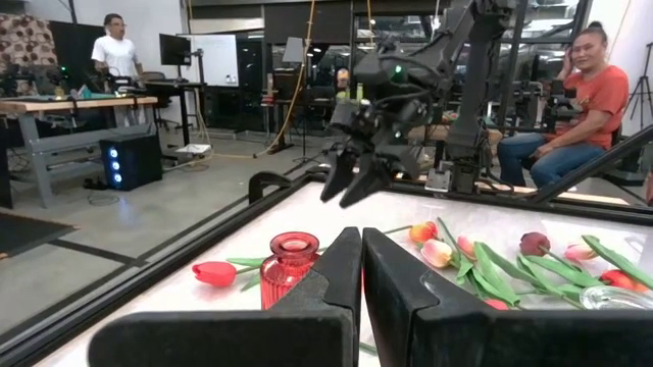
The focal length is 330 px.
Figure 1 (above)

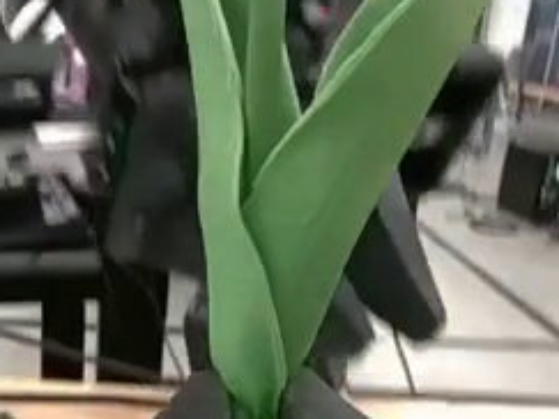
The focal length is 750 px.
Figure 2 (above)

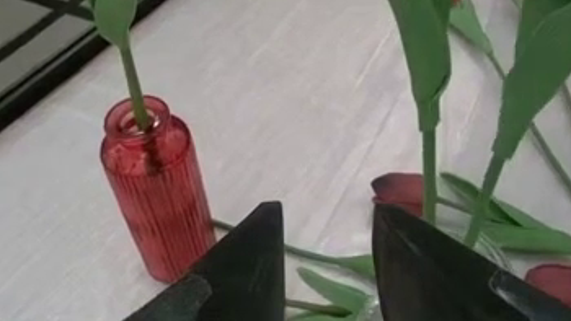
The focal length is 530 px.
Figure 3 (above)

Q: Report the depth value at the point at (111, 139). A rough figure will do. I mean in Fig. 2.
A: The point at (111, 139) sits about 0.2 metres away.
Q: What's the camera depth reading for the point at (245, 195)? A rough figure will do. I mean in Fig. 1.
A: Its depth is about 3.1 metres.
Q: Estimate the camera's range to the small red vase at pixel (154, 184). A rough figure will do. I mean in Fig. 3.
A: 0.3 metres or so.
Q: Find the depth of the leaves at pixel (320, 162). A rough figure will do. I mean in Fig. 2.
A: Around 0.1 metres.
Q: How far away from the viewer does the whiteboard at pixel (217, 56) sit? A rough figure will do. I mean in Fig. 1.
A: Approximately 5.3 metres.
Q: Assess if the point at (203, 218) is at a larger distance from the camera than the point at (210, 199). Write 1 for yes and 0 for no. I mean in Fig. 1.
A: 0
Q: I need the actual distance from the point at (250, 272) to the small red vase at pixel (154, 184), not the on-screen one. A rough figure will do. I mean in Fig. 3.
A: About 0.2 metres apart.
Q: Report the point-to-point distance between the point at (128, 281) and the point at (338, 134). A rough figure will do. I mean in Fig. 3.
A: 0.2 metres
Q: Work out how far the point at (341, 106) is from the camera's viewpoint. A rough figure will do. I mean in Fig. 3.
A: Its depth is about 0.5 metres.
